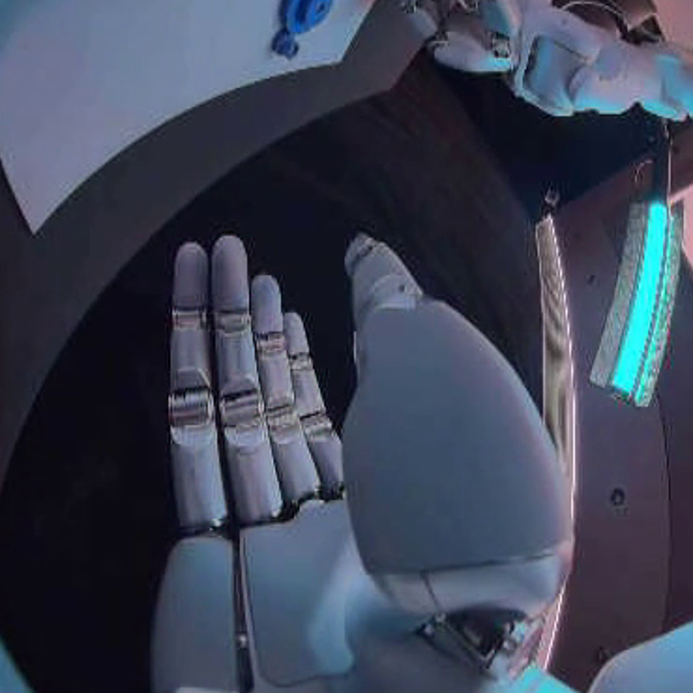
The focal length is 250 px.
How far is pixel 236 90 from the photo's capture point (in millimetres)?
188

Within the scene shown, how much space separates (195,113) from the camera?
16.6cm

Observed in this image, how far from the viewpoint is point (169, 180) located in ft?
0.653

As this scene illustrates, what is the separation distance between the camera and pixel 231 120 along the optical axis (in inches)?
8.60

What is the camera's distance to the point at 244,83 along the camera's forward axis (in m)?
0.187

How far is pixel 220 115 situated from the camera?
196mm

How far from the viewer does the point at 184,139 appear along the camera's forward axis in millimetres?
178

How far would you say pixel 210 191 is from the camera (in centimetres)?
27.9
